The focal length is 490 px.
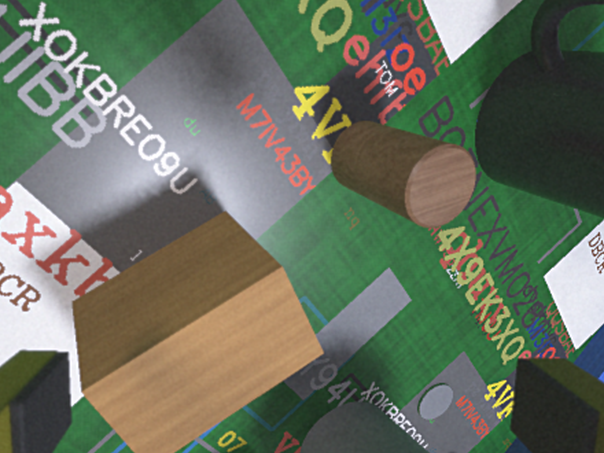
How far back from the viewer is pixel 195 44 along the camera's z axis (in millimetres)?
170

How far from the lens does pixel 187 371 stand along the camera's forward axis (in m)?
0.150

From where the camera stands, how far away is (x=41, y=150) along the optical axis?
6.23 inches

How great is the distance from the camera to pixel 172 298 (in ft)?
0.520

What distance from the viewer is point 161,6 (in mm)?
161

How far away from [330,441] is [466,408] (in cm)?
11.2

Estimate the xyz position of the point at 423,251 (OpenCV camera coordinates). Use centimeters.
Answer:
(6.0, 1.3, 25.5)

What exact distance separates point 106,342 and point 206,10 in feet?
0.382

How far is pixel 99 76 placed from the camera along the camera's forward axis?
159mm

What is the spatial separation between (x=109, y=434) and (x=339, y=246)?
0.132 m

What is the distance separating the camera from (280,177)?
0.668ft

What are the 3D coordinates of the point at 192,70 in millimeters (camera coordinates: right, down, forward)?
(-39, -55, 173)

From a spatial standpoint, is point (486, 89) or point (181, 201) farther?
point (486, 89)

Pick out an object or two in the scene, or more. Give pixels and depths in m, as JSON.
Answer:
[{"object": "coin", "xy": [435, 401], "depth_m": 0.300}, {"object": "block", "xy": [188, 338], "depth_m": 0.146}, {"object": "mug", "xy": [599, 115], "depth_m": 0.193}, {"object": "cylinder", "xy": [405, 172], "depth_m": 0.170}]

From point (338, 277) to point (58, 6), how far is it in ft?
0.520

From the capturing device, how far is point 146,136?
173 millimetres
